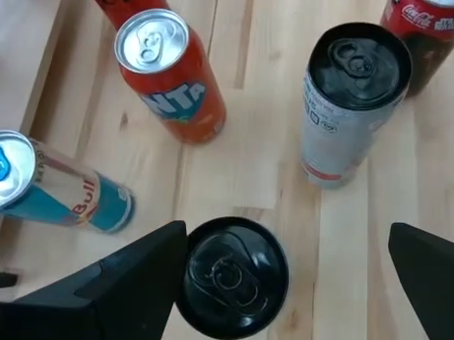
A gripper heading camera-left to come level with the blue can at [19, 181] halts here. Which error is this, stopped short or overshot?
Stopped short.
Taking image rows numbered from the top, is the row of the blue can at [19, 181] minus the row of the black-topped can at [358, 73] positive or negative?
Positive.
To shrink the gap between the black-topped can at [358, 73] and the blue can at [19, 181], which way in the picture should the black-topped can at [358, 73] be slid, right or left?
Left.
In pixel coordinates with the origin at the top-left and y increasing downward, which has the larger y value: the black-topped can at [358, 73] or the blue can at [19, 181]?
The blue can.
